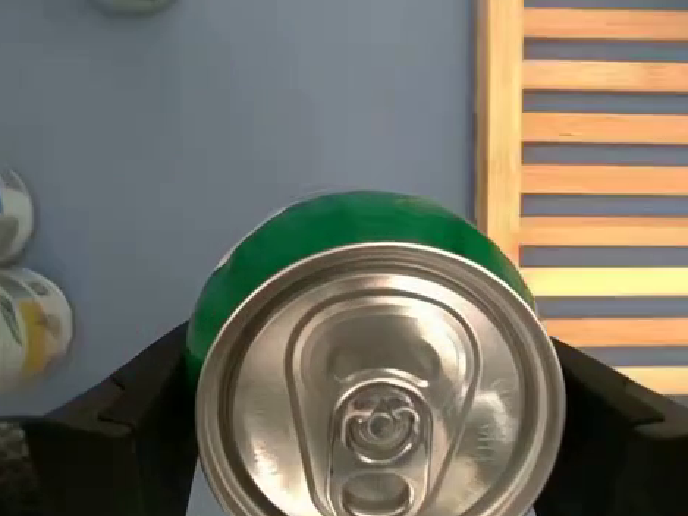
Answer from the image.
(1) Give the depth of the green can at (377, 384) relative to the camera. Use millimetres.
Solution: The green can at (377, 384) sits about 71 mm away.
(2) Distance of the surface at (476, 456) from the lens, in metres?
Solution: Roughly 0.075 m from the viewpoint.
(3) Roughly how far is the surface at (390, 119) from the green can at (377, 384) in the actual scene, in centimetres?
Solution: They're about 20.5 cm apart.
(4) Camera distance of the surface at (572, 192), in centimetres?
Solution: 26.9 cm from the camera.
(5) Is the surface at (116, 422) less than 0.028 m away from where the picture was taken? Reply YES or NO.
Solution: NO
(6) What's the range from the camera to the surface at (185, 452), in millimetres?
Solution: About 81 mm from the camera.
